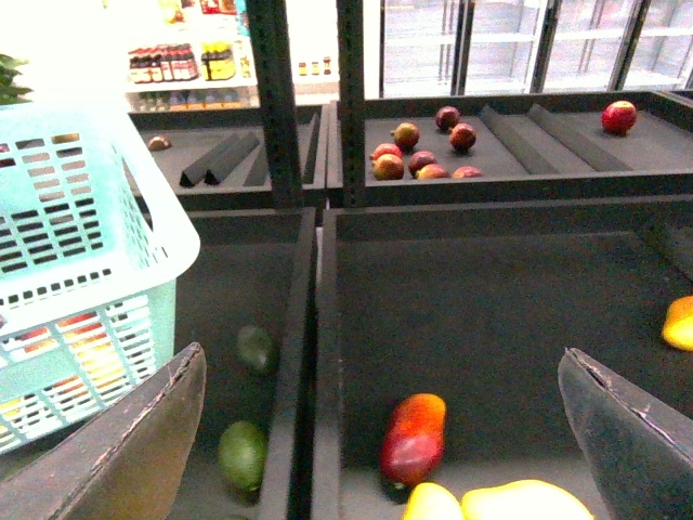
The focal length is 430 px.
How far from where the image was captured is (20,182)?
428 millimetres

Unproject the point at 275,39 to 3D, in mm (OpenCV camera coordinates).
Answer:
(-107, -340, 646)

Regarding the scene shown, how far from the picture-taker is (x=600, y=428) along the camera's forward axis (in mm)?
85

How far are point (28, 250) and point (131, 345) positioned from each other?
0.224m

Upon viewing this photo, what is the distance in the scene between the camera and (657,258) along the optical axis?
0.871m

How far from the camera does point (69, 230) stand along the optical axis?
1.568 feet

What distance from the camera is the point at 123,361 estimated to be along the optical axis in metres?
0.336

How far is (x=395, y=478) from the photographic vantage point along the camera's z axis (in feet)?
1.528

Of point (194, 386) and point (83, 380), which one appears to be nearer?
point (194, 386)

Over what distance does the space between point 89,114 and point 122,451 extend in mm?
457

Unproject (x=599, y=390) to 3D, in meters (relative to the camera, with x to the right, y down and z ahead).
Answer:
(0.050, 0.025, 0.085)

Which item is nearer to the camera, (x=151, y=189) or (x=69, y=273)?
(x=151, y=189)

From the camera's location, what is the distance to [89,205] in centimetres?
47.7

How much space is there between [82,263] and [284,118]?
38.5 cm

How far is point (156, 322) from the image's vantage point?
12.85 inches

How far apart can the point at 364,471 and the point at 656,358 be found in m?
0.468

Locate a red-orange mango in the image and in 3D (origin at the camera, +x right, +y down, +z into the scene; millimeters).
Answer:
(413, 438), at (74, 194, 483)

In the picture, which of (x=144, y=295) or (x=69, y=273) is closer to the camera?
(x=144, y=295)
